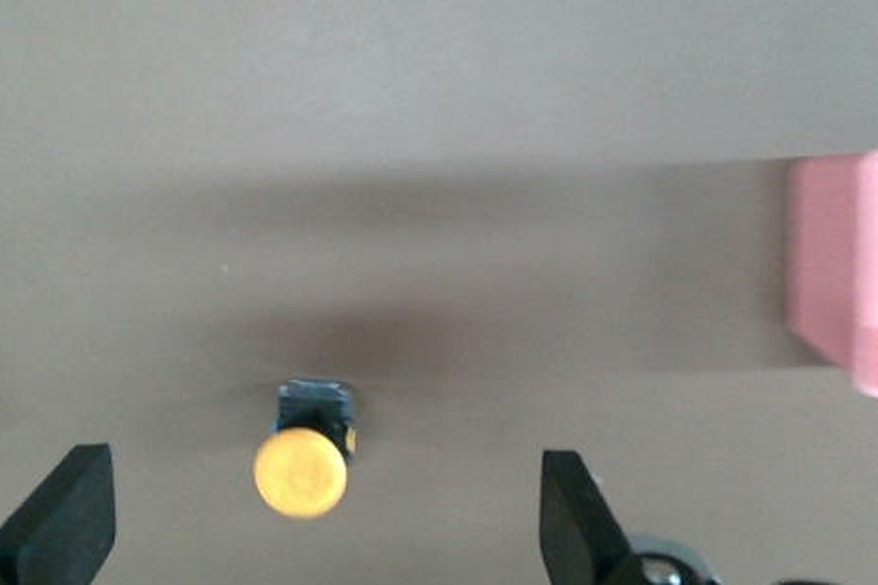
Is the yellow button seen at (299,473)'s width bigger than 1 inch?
Yes
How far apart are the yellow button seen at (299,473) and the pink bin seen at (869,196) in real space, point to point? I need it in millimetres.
Approximately 271 millimetres
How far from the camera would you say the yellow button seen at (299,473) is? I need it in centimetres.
Approximately 30.8 centimetres
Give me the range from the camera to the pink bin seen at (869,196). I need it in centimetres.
Approximately 31.0 centimetres
